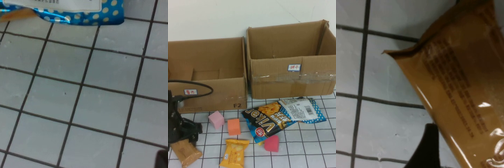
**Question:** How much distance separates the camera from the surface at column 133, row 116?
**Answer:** about 28.4 centimetres

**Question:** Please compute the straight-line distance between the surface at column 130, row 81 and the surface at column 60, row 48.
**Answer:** about 7.5 centimetres

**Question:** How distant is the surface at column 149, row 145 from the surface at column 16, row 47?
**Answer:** about 15.6 centimetres

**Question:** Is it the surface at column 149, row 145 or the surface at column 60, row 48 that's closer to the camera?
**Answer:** the surface at column 149, row 145

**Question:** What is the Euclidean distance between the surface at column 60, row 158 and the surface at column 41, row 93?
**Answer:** about 6.3 centimetres

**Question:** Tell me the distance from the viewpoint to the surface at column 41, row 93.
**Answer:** about 29.9 centimetres

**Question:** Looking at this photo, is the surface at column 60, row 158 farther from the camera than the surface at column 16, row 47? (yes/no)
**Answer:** no

